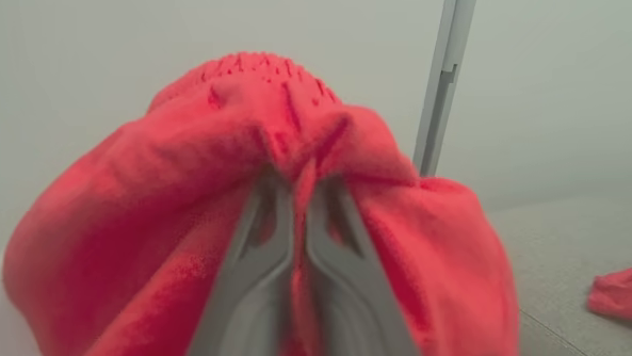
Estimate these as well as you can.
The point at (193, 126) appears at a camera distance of 96 mm.
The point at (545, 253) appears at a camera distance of 597 mm.
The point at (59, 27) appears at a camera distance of 570 mm.
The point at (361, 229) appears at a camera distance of 81 mm.
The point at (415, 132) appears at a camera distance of 927 mm.
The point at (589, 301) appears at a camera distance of 509 mm.
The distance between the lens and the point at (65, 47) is 581 mm.
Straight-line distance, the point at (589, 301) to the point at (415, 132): 472 mm.
